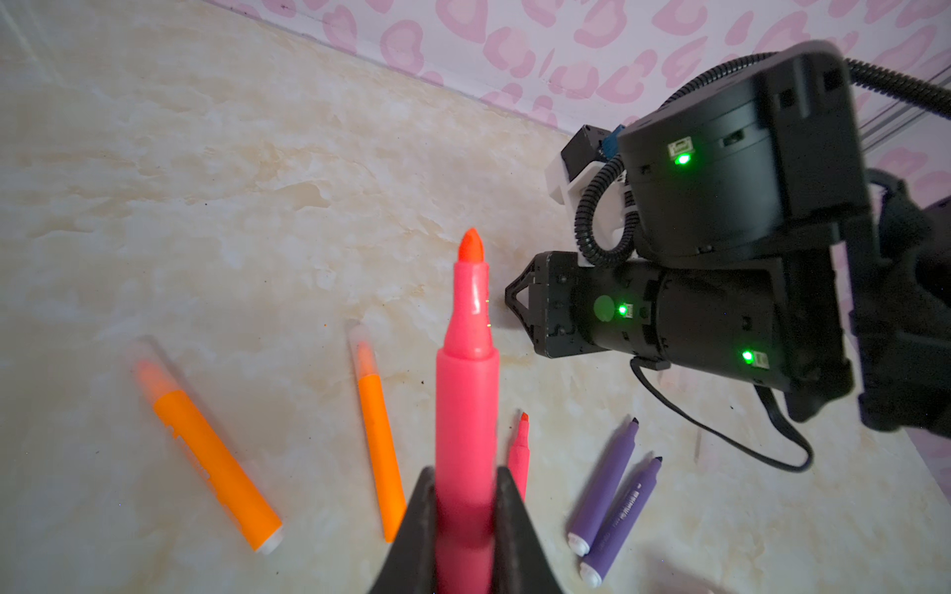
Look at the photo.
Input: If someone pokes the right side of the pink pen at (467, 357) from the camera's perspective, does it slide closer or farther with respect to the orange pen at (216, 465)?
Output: Closer.
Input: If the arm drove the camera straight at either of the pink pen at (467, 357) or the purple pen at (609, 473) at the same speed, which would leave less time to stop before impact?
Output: The pink pen.
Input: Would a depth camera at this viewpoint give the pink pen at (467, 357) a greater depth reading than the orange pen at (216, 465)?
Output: No.
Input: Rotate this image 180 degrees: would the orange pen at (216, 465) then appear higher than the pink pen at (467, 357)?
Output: Yes.
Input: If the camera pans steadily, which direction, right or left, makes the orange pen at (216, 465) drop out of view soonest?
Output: Right.
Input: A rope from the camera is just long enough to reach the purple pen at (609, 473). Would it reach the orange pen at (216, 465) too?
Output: Yes.
